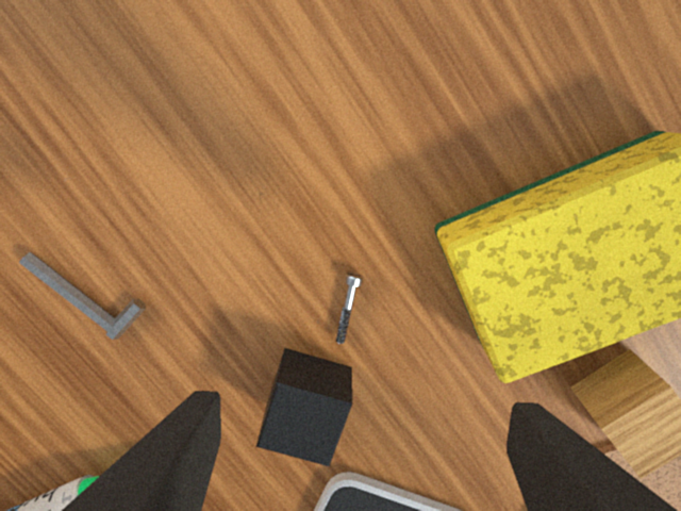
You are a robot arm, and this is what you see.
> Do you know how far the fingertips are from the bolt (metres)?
0.072 m
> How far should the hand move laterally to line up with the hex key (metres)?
left 0.109 m
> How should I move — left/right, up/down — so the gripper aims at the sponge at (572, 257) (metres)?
right 0.071 m, up 0.032 m
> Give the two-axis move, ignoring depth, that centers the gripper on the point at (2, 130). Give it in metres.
left 0.131 m, up 0.072 m
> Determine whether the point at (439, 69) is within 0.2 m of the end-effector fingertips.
yep
